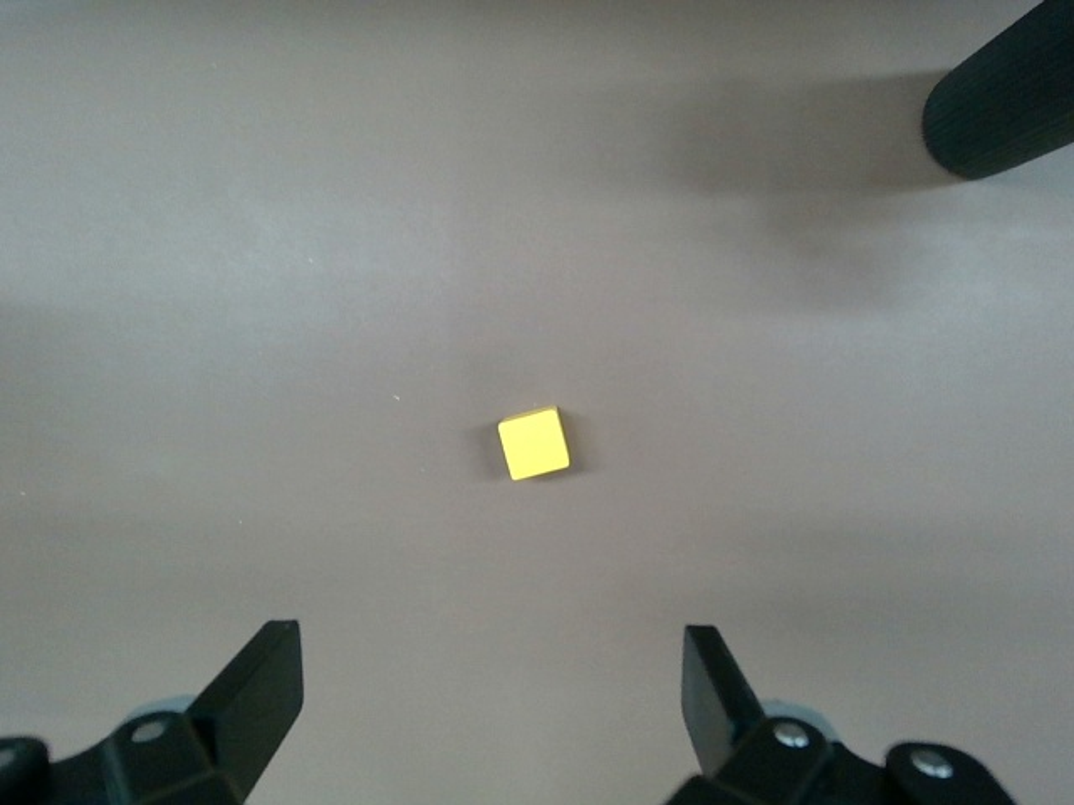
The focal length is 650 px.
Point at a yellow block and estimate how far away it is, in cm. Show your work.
Pixel: (534, 443)
Edge pixels: (503, 451), (565, 435)
Span in the image = √((565 - 503)² + (451 - 435)²) = 64 px
True span ≈ 5.2 cm
Depth = focal length · true span / span in the image = 650 · 5.2 / 64 = 52.8 cm
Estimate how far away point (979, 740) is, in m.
0.58
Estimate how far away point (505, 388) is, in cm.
57.8
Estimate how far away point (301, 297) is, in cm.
57.7
